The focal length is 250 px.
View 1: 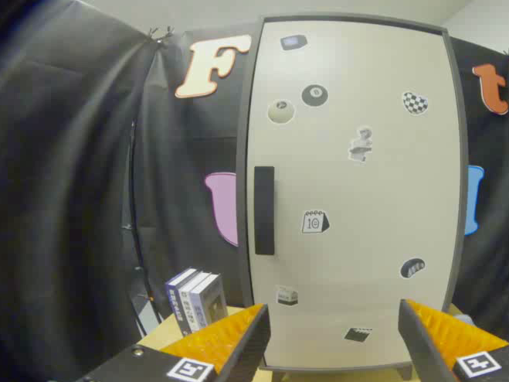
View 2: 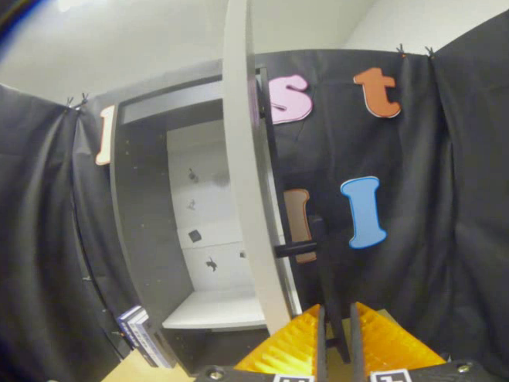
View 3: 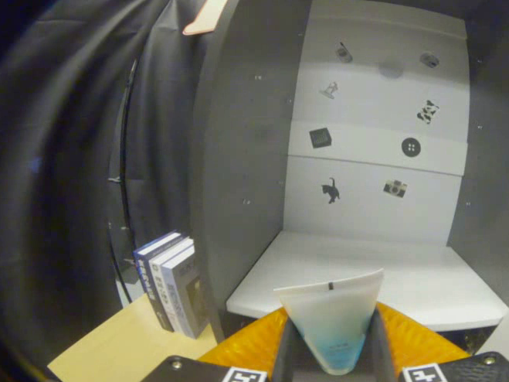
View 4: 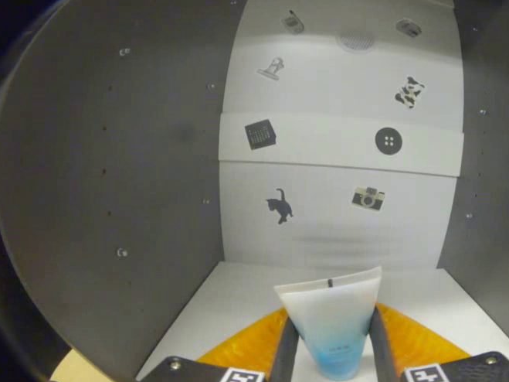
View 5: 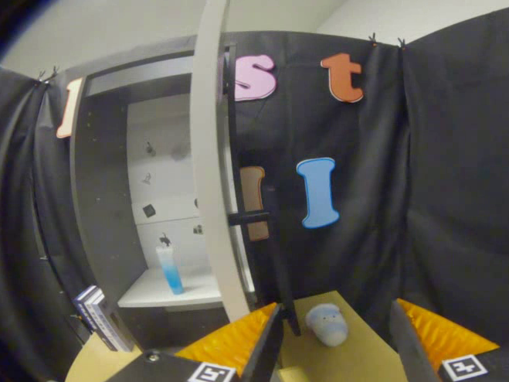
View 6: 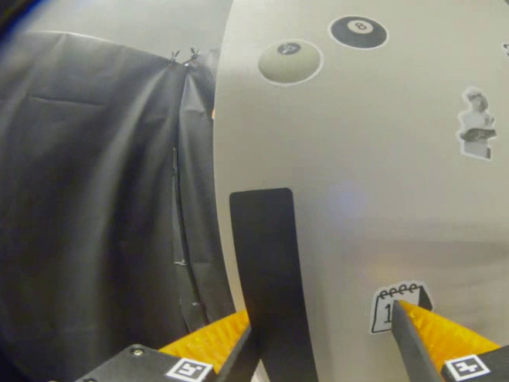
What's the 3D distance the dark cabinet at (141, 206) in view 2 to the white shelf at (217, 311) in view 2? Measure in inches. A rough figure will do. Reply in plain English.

The vector from the dark cabinet at (141, 206) in view 2 to the white shelf at (217, 311) in view 2 has a length of 6 inches.

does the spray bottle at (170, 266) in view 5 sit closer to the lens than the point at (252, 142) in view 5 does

Yes

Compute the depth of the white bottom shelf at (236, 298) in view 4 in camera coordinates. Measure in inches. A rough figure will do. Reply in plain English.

Relative to the camera, the white bottom shelf at (236, 298) in view 4 sits at a depth of 11 inches.

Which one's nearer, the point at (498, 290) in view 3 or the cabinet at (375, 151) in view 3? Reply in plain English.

Comparing the point at (498, 290) in view 3 and the cabinet at (375, 151) in view 3, the smaller distance from the camera belongs to the point at (498, 290) in view 3.

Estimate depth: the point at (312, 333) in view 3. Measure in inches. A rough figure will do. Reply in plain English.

The point at (312, 333) in view 3 has a depth from the camera of 5 inches.

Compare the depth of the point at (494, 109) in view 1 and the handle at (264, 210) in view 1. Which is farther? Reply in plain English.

Of the two, the point at (494, 109) in view 1 and the handle at (264, 210) in view 1, the farther is the point at (494, 109) in view 1.

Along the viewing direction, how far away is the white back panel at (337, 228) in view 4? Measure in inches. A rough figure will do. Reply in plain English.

The camera sees the white back panel at (337, 228) in view 4 at a depth of 13 inches.

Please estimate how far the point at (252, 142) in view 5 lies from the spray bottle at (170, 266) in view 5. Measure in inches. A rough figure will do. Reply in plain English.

From the point at (252, 142) in view 5 to the spray bottle at (170, 266) in view 5 it is 26 inches.

